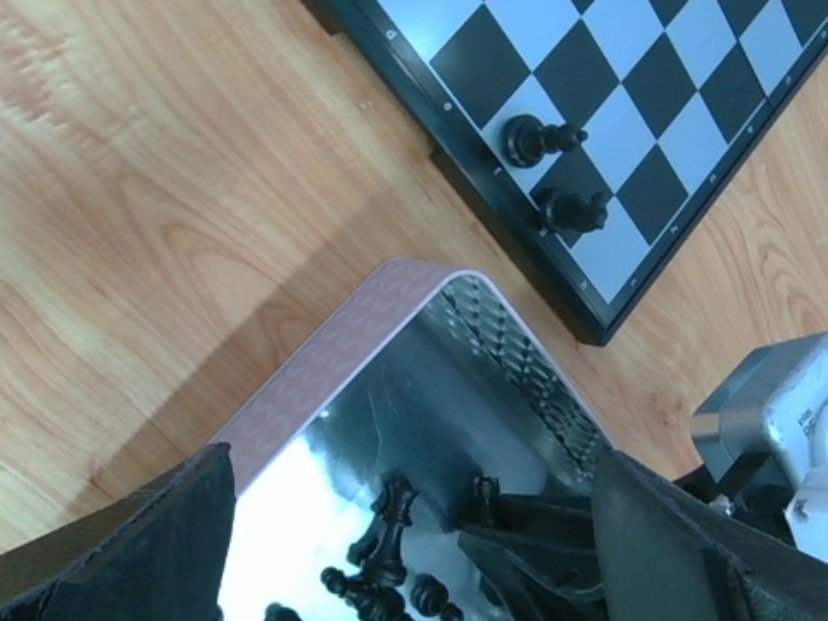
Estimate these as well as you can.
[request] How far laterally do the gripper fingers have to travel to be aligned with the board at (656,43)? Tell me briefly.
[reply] Looks like 0.098 m to the right.
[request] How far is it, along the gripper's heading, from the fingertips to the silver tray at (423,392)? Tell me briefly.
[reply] Roughly 0.103 m.
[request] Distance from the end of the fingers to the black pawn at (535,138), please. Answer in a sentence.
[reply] It's 0.169 m.
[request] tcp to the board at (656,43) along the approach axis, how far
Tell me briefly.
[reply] 0.217 m more.
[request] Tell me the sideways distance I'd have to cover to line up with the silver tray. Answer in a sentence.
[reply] I'd say 0.003 m to the right.
